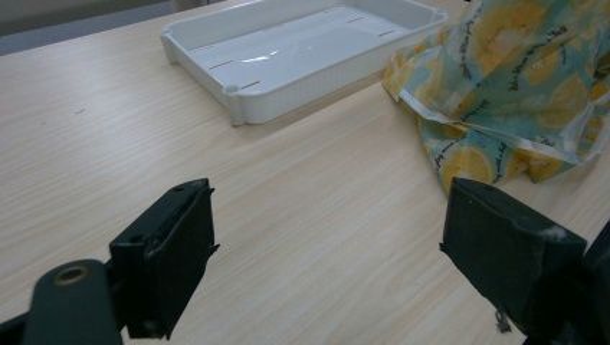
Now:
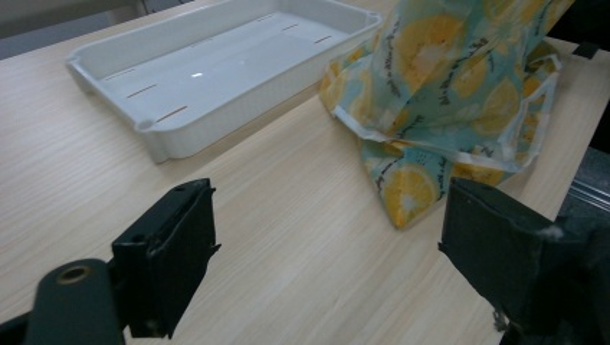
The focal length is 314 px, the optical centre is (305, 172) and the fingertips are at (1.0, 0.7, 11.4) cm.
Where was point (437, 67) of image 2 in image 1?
[513, 51]
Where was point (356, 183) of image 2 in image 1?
[413, 161]
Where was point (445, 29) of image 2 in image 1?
[527, 15]
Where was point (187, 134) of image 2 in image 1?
[265, 102]
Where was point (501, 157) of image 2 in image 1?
[562, 149]
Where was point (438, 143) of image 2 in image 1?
[500, 129]
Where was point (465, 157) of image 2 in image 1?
[526, 144]
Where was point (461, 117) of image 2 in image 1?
[525, 106]
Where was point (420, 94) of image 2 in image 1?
[491, 77]
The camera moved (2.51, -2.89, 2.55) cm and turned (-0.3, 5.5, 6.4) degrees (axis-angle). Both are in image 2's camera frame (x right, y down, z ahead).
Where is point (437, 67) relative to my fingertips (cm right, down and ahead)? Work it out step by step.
Match in image 1: (513, 51)
Lens distortion: small
With the camera's turn undone = (513, 51) rotated by (0.3, -5.5, -6.4) degrees = (459, 36)
Disparity in y = 36 - 67 = -31 px
Pixels from centre = 36 - 172 = -136 px
Depth = (focal length * move down - pixels from centre * move ahead) / disparity = (314 * (-2.89) - (-136) * 2.55) / (-31) = (-907.46 - (-346.8)) / (-31) = -560.66 / (-31) = 18.1 cm
Right of the camera = (x - centre x) * depth / focal length = (437 - 305) * 18.1 / 314 = 7.6 cm
Down from the camera = (y - centre y) * depth / focal length = (67 - 172) * 18.1 / 314 = -6.1 cm
From the fingertips = (right, down, depth) - fingertips = (7.6, -6.1, 18.1) - (1.0, 0.7, 11.4) = (6.6, -6.8, 6.7) cm
Between the fingers? no
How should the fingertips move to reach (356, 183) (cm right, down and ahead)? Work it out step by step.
Match in image 1: (413, 161)
Lens distortion: small
With the camera's turn undone = (413, 161) rotated by (0.3, -5.5, -6.4) degrees = (378, 150)
Disparity in y = 150 - 183 = -33 px
Pixels from centre = 150 - 172 = -22 px
Depth = (focal length * move down - pixels from centre * move ahead) / disparity = (314 * (-2.89) - (-22) * 2.55) / (-33) = (-907.46 - (-56.1)) / (-33) = -851.36 / (-33) = 25.8 cm
Right of the camera = (x - centre x) * depth / focal length = (356 - 305) * 25.8 / 314 = 4.2 cm
Down from the camera = (y - centre y) * depth / focal length = (183 - 172) * 25.8 / 314 = 0.9 cm
From the fingertips = (right, down, depth) - fingertips = (4.2, 0.9, 25.8) - (1.0, 0.7, 11.4) = (3.2, 0.2, 14.4) cm
Between the fingers? no
